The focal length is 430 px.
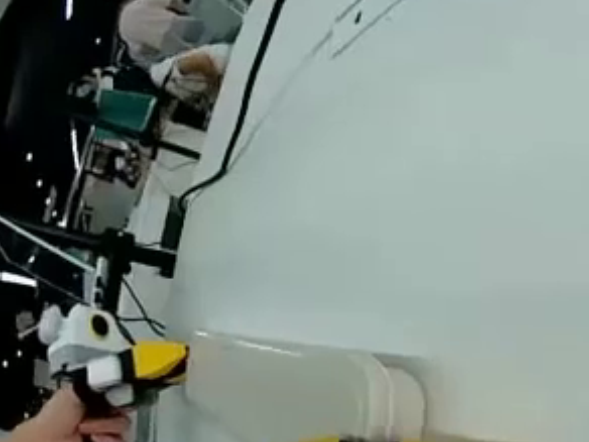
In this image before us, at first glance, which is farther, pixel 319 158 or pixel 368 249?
pixel 319 158

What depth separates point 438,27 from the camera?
0.182 m

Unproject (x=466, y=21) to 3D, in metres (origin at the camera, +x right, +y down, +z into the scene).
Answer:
(0.073, -0.091, 0.163)

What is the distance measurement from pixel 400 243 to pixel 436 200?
0.080 feet

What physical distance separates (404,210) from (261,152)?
0.717 ft

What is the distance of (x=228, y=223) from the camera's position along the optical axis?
0.409 m

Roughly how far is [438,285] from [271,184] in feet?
0.662

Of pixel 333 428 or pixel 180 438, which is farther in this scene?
pixel 180 438

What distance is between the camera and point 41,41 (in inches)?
143.01

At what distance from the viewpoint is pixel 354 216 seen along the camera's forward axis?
208mm

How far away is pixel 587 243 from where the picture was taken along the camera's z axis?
0.313ft

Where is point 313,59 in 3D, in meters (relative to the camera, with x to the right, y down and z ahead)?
(0.012, -0.127, 0.317)

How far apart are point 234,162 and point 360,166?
0.256 m

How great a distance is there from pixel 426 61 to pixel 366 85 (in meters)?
0.051

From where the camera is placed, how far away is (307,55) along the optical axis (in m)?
0.333

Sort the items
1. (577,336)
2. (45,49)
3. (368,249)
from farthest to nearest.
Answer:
(45,49), (368,249), (577,336)

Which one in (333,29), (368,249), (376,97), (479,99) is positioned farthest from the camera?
(333,29)

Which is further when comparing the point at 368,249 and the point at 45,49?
the point at 45,49

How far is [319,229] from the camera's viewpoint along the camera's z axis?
23.7 centimetres

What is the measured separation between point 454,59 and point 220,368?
0.212 metres

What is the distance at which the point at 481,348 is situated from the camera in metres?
0.121

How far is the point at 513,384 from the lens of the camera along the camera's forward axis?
10.6 centimetres

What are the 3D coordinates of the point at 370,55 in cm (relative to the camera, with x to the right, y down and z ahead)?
(4.2, -9.8, 23.5)
